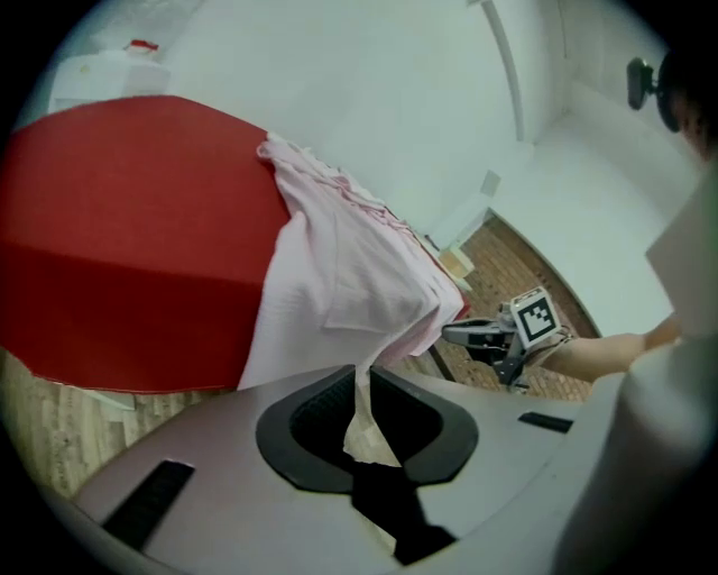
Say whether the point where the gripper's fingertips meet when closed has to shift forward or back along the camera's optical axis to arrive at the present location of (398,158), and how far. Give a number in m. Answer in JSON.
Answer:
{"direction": "forward", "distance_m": 0.707}

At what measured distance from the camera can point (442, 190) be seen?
3.703 feet

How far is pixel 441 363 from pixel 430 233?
1.306 m

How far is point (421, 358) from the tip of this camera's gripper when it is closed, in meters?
1.651

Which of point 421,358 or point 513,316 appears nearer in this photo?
point 513,316

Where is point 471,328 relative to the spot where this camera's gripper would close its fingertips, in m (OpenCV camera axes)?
(0.184, 0.025, 0.153)

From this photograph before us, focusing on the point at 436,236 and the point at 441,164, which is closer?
the point at 441,164

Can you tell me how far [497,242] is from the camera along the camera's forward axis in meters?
1.323

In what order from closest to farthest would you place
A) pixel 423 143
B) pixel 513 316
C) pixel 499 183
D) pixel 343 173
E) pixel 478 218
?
1. pixel 513 316
2. pixel 343 173
3. pixel 423 143
4. pixel 499 183
5. pixel 478 218

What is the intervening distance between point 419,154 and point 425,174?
166 mm

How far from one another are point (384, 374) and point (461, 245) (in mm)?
1839

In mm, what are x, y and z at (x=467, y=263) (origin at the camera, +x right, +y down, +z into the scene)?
(708, -141, 1033)

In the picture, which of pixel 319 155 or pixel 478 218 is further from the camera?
pixel 478 218

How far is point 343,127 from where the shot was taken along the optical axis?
0.594 meters

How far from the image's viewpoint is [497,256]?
131.8cm

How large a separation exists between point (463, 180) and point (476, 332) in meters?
1.419

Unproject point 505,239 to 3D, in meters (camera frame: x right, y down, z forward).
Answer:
(1.330, -0.413, 1.273)

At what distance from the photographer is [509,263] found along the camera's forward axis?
1.236 m

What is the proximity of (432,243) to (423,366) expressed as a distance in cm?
115.1

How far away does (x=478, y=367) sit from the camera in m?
1.305

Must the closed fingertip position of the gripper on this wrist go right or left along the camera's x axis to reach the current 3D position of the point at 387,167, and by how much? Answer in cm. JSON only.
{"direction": "right", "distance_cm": 13.5}

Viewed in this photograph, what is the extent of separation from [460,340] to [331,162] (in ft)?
2.867

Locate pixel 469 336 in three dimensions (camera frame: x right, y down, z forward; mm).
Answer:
(182, 89, 253)

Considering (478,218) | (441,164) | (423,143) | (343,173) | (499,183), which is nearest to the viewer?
(343,173)

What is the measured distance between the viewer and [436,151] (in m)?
0.847

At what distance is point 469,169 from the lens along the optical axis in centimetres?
104.2

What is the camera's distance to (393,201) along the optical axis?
41.28 inches
